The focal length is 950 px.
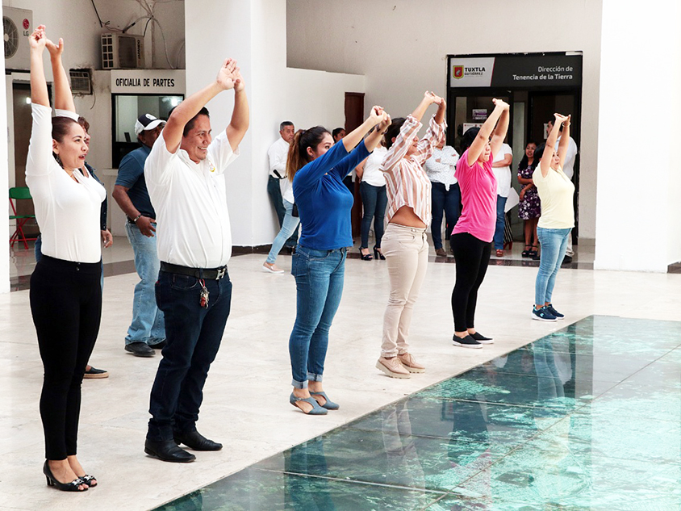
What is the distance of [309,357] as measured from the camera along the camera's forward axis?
509cm

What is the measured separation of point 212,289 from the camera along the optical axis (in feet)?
13.2

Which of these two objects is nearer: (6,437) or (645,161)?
(6,437)

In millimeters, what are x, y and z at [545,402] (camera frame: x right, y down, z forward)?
(1130, 811, 5262)

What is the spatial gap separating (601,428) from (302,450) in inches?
60.1

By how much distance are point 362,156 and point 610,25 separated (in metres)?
7.22

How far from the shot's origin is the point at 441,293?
9239mm

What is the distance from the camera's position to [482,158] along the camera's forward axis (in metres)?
6.59

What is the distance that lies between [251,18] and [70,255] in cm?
937

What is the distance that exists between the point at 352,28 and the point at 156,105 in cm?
347

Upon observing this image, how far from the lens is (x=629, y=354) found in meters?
6.50

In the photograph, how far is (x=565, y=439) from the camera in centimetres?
454

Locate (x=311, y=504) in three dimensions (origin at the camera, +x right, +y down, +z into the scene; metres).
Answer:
(-0.11, 0.95, 3.65)

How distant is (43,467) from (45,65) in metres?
11.6

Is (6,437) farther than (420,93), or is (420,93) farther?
(420,93)

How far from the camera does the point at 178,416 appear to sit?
4.24 meters

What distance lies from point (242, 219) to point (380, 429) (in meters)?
8.39

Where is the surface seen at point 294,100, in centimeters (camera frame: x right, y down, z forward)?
(-65, -221, 1360)

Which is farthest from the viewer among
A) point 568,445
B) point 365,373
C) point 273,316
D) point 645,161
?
point 645,161

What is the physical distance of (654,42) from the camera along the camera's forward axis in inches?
422

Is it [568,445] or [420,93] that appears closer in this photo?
[568,445]

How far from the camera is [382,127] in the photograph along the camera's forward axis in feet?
15.1

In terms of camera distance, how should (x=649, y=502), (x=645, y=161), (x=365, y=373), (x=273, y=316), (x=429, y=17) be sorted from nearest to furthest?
(x=649, y=502) < (x=365, y=373) < (x=273, y=316) < (x=645, y=161) < (x=429, y=17)
